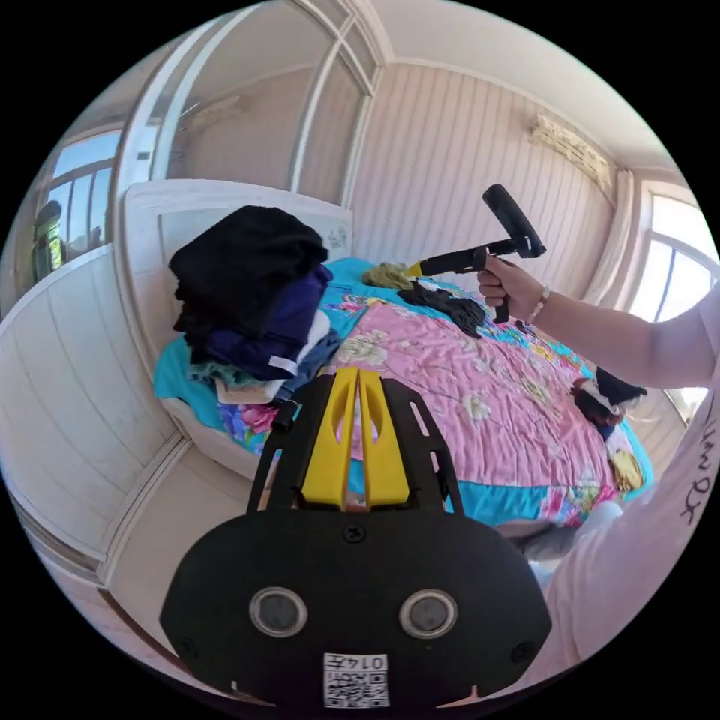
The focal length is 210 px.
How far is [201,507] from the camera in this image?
70.8 cm

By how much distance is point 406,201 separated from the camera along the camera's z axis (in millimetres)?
1780

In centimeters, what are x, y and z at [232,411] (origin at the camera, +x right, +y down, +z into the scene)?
(-33.7, 11.1, 47.4)

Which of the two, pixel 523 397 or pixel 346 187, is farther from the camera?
pixel 346 187

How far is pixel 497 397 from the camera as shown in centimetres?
68.3

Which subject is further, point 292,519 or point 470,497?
point 470,497

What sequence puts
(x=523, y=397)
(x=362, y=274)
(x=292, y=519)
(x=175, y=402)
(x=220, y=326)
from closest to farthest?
1. (x=292, y=519)
2. (x=220, y=326)
3. (x=175, y=402)
4. (x=523, y=397)
5. (x=362, y=274)

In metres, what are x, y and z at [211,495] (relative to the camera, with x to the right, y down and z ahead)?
(-0.759, 0.632, 0.769)

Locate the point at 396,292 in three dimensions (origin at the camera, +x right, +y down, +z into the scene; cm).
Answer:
(23.3, -54.5, 145.9)

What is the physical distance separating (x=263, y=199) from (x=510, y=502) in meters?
1.601

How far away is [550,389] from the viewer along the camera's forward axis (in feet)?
2.628

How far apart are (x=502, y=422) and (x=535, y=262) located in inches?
90.89

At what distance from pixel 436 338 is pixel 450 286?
1484 millimetres

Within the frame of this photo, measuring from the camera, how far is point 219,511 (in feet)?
2.385

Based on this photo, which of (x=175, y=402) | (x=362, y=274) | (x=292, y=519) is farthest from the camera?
(x=362, y=274)

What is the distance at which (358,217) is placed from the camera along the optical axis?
1997mm

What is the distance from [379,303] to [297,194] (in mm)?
932

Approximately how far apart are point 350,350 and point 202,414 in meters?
0.513

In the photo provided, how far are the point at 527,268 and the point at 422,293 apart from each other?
5.216 feet

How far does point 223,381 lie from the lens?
460 mm

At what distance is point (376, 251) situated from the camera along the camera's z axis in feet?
7.143

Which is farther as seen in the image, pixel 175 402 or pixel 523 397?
pixel 523 397

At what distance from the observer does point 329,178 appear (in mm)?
1521
